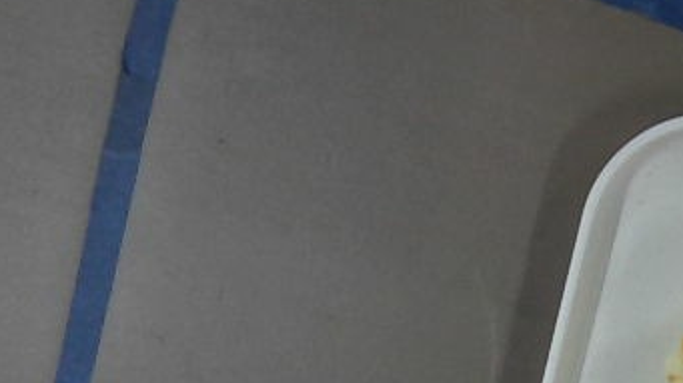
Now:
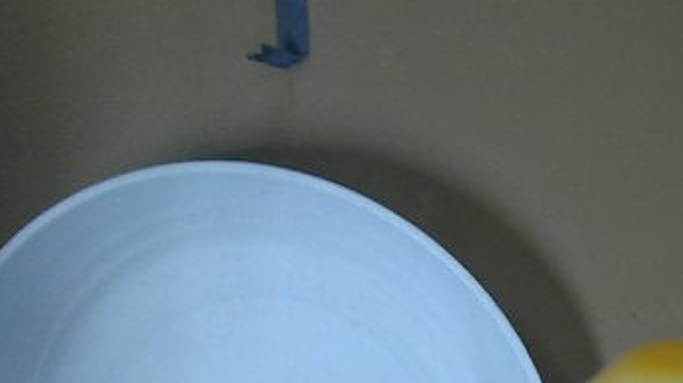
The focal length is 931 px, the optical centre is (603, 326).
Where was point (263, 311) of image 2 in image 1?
out of view
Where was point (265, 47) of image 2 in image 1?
out of view
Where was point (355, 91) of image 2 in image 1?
out of view
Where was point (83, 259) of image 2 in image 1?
out of view
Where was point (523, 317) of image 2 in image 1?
out of view
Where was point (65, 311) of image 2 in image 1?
out of view
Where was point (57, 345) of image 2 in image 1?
out of view
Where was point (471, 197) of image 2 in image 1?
out of view
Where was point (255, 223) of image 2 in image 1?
out of view
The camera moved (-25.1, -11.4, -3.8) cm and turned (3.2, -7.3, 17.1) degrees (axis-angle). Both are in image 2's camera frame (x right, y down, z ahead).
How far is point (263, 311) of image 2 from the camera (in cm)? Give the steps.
Same point in image 1: out of view, so can't triangulate
Estimated depth ≈ 29.5 cm
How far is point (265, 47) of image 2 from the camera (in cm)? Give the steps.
Same point in image 1: out of view, so can't triangulate
Estimated depth ≈ 28.1 cm
